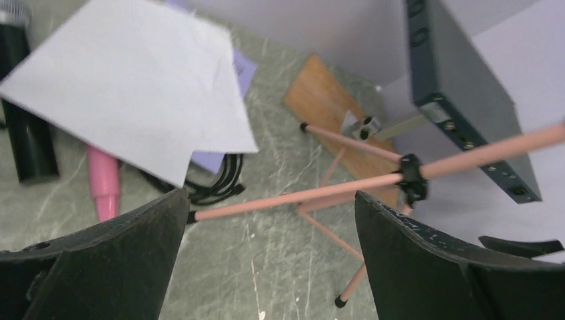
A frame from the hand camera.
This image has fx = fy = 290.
Camera stays still; the pink microphone @ [102, 163] moves. Right or left to be horizontally centred?
1. left 2. right
2
Which direction, right or left, gets the white page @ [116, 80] over to the black microphone @ [28, 128]?
1. left 2. right
1
Move the pink stand @ [514, 146], not the camera: which way, horizontally, gets it centred in the image?
1. right 2. left
2
To reach the pink microphone @ [102, 163], which vertical direction in the picture must the white page travel?
1. up 2. down
2
With a forward move of 3 inches, do the fingertips end up short of where they'd be level with the pink stand @ [514, 146]?
1. Yes 2. No
1
